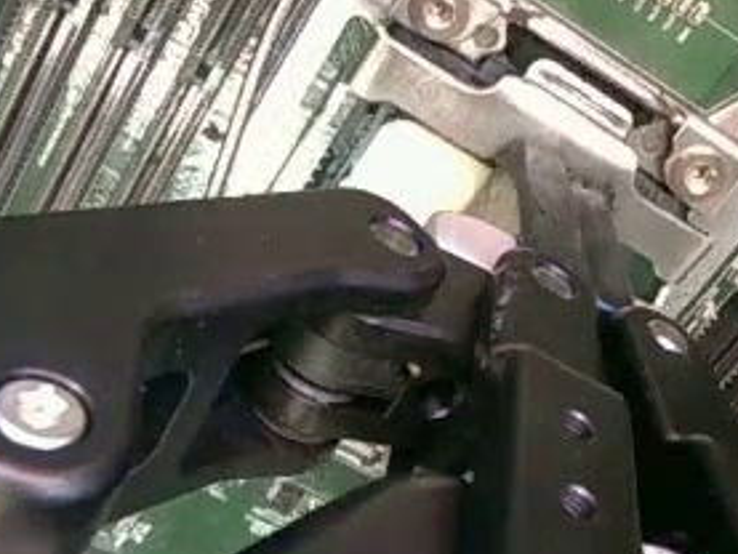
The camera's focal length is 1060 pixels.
far object the surface at (x=350, y=547) vs the surface at (x=438, y=169)	the surface at (x=438, y=169)
distance between the surface at (x=363, y=296) and the surface at (x=350, y=547)	3.4 centimetres
the surface at (x=363, y=296) depth estimate	10.6 centimetres
the surface at (x=262, y=94) z-depth	16.1 centimetres
camera range to the surface at (x=416, y=166)	15.8 centimetres
depth at the surface at (x=715, y=9)	15.0 centimetres
